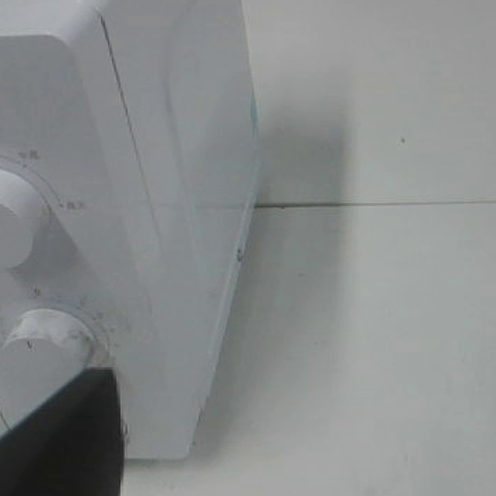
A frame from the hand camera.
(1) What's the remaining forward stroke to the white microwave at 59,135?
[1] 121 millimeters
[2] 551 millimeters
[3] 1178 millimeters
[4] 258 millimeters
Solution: 1
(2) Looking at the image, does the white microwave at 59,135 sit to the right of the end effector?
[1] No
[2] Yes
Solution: 1
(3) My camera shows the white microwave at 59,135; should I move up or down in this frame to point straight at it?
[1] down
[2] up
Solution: 2
